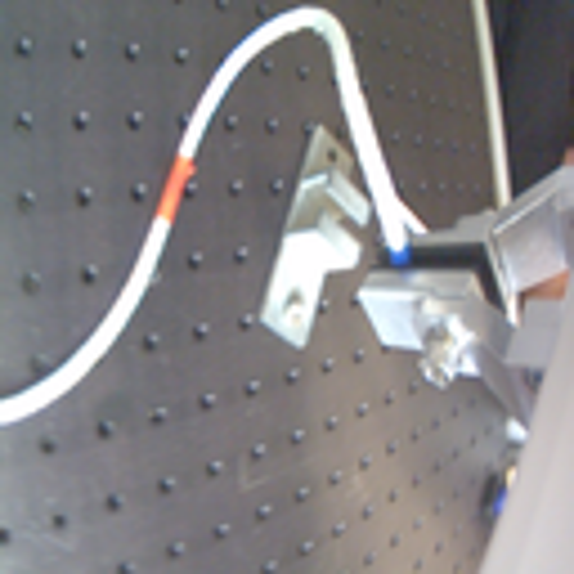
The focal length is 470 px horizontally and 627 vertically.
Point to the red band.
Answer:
[181,177]

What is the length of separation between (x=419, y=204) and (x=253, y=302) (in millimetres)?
144

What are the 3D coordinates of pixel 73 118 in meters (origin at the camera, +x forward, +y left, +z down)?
(0.183, 0.089, -0.053)

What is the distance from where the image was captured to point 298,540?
0.806ft

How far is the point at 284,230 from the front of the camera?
0.245m

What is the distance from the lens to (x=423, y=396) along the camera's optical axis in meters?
0.312

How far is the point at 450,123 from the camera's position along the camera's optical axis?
34.2 centimetres

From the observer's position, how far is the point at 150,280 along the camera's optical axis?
7.93 inches

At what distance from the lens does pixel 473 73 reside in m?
0.369

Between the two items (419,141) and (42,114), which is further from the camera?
(419,141)

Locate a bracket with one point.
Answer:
(316, 226)

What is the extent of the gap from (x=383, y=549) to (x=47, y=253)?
24.1 cm

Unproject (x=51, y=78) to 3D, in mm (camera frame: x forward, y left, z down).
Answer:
(176, 98, -66)

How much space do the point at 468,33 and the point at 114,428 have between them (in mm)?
363

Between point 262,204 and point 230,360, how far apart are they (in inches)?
2.42

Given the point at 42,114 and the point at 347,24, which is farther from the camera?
the point at 347,24

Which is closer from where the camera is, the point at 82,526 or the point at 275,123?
the point at 82,526

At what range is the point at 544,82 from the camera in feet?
2.376

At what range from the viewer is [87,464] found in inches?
7.16
